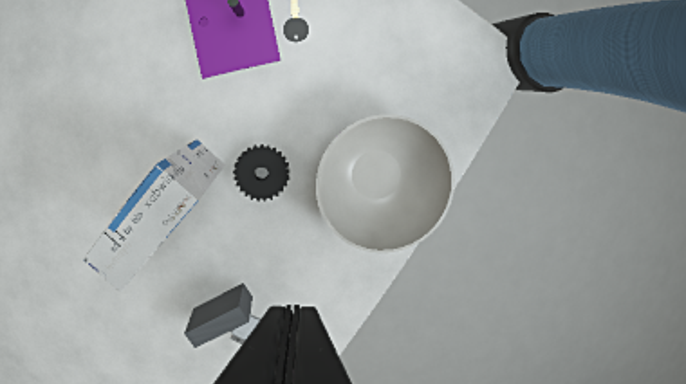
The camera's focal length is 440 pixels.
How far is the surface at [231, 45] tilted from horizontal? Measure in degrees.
0
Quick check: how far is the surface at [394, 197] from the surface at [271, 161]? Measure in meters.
0.135
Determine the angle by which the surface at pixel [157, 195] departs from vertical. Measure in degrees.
90
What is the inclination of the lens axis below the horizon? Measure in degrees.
75
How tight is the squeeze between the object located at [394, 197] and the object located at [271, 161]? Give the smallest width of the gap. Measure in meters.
0.034
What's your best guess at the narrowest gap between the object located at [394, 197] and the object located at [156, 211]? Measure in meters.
0.089
